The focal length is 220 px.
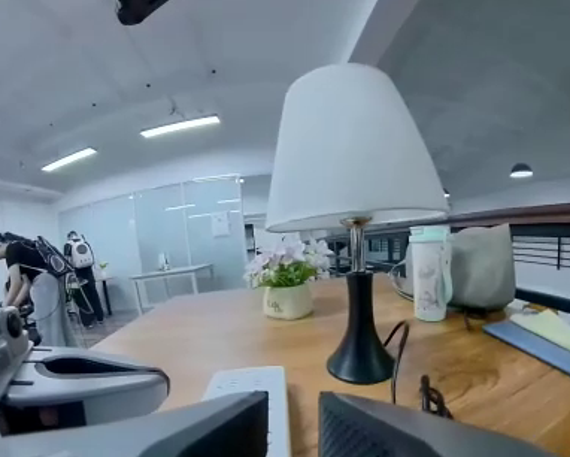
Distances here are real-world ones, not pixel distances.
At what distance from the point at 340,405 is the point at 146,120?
4769 mm

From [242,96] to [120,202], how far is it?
2.96 meters

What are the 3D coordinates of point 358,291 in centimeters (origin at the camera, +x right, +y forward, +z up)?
(9.2, 26.2, -7.6)

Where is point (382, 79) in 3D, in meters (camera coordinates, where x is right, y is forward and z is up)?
(0.101, 0.221, 0.164)

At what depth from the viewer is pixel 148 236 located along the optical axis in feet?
12.81

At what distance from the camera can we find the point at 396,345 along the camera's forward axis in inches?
11.91

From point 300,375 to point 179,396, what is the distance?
0.544 ft

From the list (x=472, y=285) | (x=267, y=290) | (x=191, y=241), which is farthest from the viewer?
(x=191, y=241)

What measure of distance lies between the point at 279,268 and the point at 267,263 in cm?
2.8

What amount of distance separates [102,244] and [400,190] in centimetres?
521.7

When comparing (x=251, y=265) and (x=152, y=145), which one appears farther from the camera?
(x=152, y=145)

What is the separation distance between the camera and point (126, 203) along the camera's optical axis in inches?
156.29

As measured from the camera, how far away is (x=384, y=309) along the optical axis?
1.595 ft

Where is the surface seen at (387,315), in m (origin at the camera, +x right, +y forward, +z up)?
(0.227, 0.442, -0.185)

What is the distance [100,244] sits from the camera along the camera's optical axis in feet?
12.59

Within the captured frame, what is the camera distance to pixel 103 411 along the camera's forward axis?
0.08 m

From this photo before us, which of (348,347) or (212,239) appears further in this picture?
(212,239)

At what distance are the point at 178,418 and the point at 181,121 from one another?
3.83m

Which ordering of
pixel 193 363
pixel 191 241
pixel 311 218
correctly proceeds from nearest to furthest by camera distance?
pixel 311 218
pixel 193 363
pixel 191 241

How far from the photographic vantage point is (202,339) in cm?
41.6

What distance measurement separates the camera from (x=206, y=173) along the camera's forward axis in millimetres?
4179

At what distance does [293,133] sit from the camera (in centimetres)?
23.3

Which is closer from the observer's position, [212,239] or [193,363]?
[193,363]
